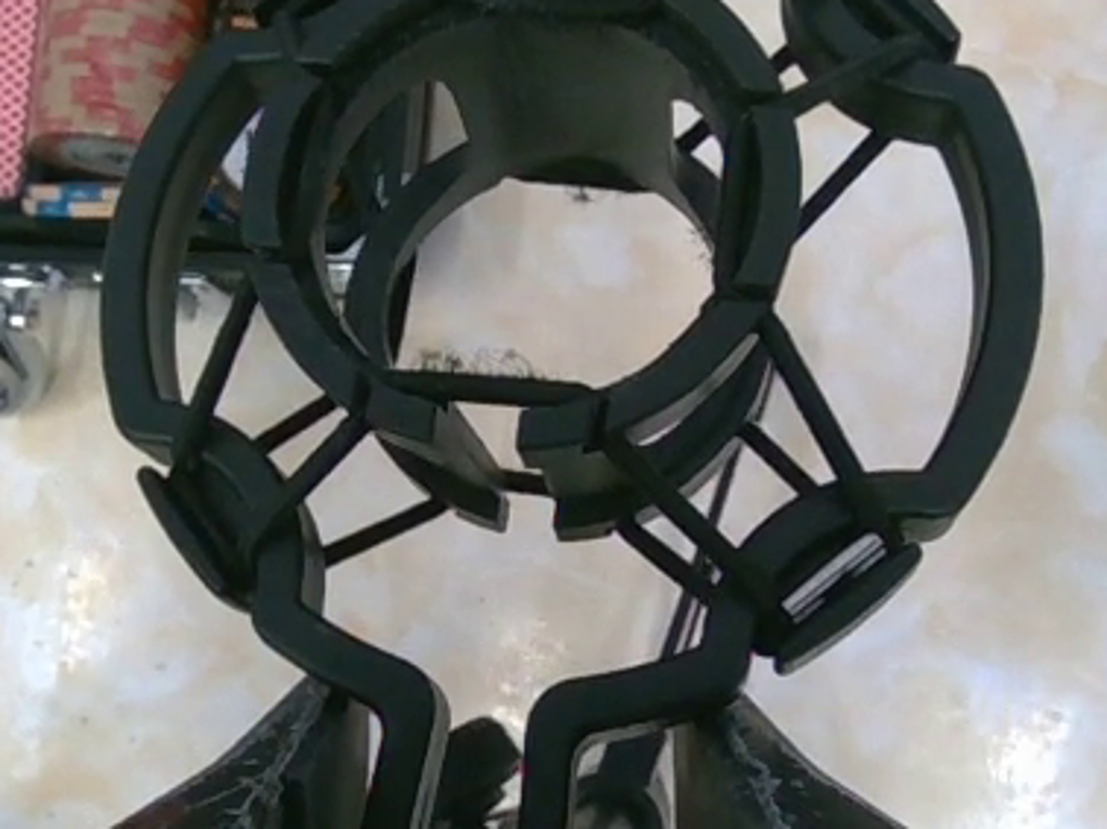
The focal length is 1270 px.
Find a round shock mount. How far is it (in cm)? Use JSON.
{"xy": [511, 1], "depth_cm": 13.2}
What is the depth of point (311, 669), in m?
0.12
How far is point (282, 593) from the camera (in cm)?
12.4
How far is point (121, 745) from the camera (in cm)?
33.1
